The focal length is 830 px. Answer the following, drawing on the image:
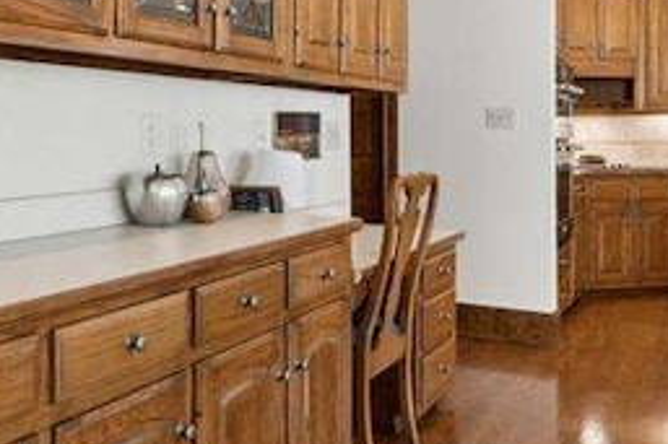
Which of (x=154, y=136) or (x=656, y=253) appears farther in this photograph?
(x=656, y=253)

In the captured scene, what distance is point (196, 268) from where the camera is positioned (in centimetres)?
172

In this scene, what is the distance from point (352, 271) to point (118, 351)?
115 cm

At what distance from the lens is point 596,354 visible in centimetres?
458

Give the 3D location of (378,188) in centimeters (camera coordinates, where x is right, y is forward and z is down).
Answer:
(25, 491, -21)

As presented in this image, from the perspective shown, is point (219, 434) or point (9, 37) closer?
point (9, 37)

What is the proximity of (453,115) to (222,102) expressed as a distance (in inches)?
87.9

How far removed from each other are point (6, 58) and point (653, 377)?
3406 millimetres

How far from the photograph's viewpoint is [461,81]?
475cm

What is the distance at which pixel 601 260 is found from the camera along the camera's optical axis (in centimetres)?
609

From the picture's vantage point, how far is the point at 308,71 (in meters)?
2.80

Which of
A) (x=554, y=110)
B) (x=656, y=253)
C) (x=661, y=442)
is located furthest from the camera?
(x=656, y=253)

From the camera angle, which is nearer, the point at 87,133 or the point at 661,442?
the point at 87,133

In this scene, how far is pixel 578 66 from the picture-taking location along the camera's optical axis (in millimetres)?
6447

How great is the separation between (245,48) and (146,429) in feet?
3.99

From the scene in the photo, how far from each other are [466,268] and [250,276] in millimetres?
3082

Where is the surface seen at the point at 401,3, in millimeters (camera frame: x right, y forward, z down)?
(285, 3544, -948)

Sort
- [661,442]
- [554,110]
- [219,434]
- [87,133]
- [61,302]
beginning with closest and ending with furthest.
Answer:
[61,302] → [219,434] → [87,133] → [661,442] → [554,110]

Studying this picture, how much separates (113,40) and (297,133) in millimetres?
1476

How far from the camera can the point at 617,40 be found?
21.4 feet

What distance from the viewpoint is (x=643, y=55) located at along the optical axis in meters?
6.57

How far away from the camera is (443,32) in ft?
15.7

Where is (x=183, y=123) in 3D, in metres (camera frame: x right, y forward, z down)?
(-0.49, 2.64, -0.32)
